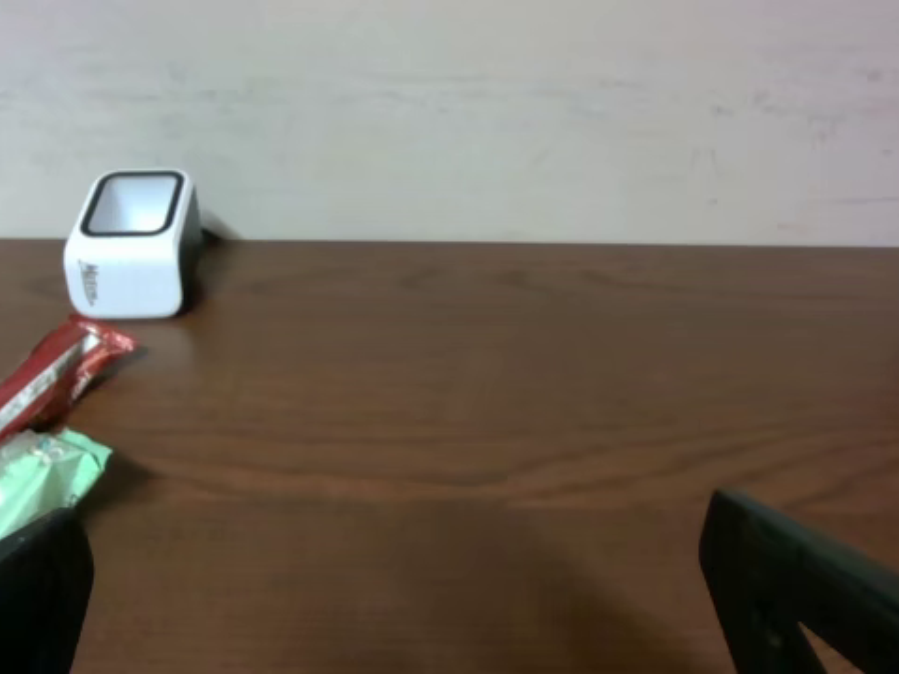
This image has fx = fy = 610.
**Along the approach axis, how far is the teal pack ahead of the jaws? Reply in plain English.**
15.4cm.

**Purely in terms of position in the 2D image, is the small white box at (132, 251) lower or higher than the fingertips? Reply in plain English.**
The small white box at (132, 251) is higher in the 2D image.

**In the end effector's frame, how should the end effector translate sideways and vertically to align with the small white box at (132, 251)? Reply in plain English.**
It's 19.0cm left and 6.1cm down.

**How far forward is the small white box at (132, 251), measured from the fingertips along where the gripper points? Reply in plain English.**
Looks like 36.5cm.

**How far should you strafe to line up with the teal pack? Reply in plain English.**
About 16.3cm left, I think.

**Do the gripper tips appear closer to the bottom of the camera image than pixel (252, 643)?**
No.

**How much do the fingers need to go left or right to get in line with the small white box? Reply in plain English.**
Looks like 19.0cm left.

